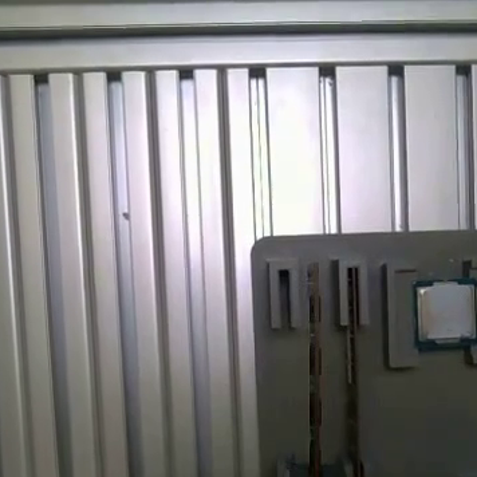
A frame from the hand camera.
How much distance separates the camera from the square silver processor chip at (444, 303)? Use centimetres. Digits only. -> 28.6
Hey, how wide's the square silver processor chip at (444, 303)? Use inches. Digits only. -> 1.3
